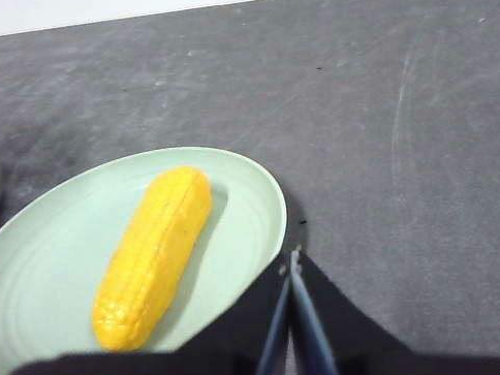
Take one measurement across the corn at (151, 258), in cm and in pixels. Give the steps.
Real size ~ 3.9 cm
Opposite edges: (119, 244), (181, 272)
Size in the image = sqrt((181 - 119)**2 + (272 - 244)**2) = 68 px
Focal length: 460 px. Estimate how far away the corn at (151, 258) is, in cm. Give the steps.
Depth = focal length * real size / size in the image = 460 * 3.9 / 68 = 26.4 cm
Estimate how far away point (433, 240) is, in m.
0.284
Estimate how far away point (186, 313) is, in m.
0.266
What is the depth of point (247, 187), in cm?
33.4
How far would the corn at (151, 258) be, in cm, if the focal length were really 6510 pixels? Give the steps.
Depth = focal length * real size / size in the image = 6510 * 3.9 / 68 = 373.4 cm
